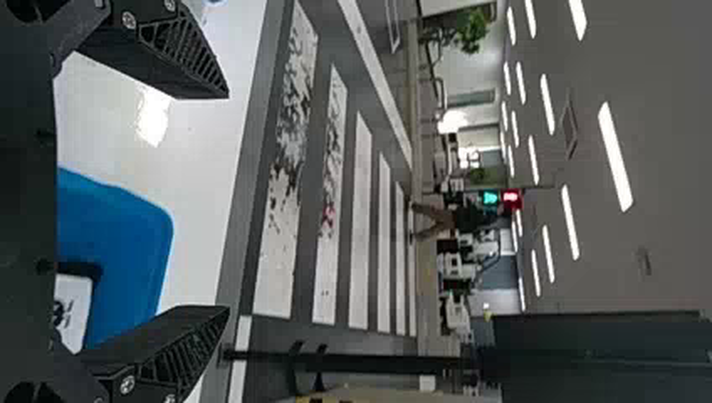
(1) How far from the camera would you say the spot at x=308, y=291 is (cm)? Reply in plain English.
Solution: The depth of the spot at x=308, y=291 is 251.9 cm.
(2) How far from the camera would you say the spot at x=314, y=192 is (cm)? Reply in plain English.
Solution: The depth of the spot at x=314, y=192 is 277.1 cm.
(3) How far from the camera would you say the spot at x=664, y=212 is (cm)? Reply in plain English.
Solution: The depth of the spot at x=664, y=212 is 311.9 cm.
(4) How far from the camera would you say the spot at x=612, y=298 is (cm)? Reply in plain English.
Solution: The depth of the spot at x=612, y=298 is 408.7 cm.
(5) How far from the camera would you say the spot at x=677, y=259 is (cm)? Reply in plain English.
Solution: The depth of the spot at x=677, y=259 is 297.8 cm.
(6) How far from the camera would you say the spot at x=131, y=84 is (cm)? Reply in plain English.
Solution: The depth of the spot at x=131, y=84 is 43.9 cm.
